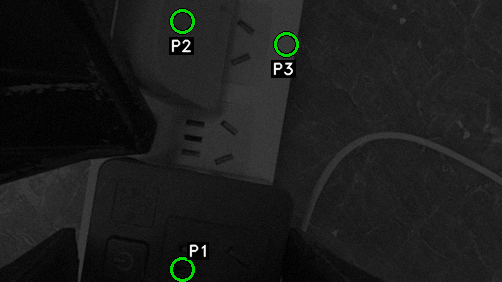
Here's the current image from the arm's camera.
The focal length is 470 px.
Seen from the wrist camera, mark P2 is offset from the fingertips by 0.1 centimetres to the right.
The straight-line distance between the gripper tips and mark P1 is 1.4 centimetres.
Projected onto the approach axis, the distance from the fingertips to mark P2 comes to 5.4 centimetres.
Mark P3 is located 9.5 centimetres from the end effector's fingertips.
